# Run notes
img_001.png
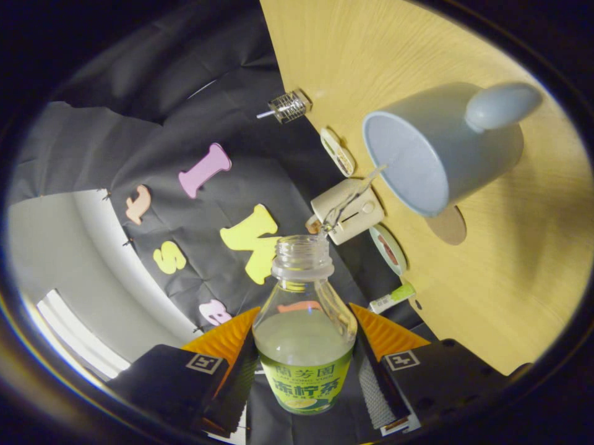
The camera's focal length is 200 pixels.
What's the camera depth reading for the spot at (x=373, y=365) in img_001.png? 2.3 inches
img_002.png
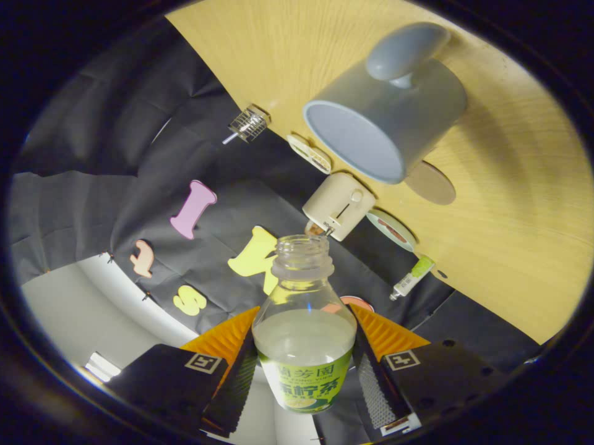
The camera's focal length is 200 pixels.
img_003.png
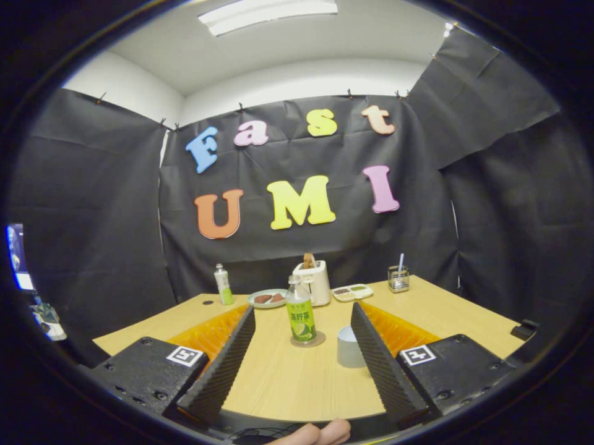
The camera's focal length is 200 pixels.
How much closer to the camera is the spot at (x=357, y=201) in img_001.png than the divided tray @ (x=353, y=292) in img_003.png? 10.5 inches
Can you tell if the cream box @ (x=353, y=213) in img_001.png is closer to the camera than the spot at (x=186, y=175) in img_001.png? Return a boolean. true
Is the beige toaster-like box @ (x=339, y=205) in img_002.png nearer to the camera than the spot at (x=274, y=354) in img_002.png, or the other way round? the spot at (x=274, y=354) in img_002.png
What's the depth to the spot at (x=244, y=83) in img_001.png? 25.4 inches
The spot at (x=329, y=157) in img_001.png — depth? 28.1 inches
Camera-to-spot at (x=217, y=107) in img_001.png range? 27.3 inches
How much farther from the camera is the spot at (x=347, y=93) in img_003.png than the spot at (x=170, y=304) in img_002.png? 6.7 inches
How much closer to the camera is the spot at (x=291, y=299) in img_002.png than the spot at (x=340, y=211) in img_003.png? 35.9 inches
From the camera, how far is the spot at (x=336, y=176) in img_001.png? 28.8 inches
